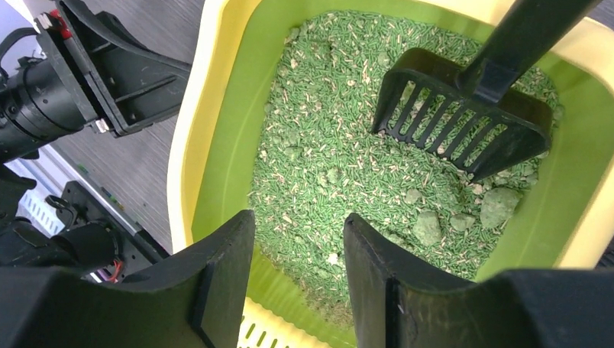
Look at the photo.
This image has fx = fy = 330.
sensor-to-point at 126,24 distance: 39.1 centimeters
the point at 220,36 camera range: 19.9 centimeters
distance between the point at 67,322 and the point at 392,183: 27.1 centimeters
the point at 50,23 to the point at 220,36 straight line: 13.0 centimeters
direct distance the point at 485,24–the point at 292,297: 29.1 centimeters
camera-to-point at 67,322 distance: 3.7 centimeters
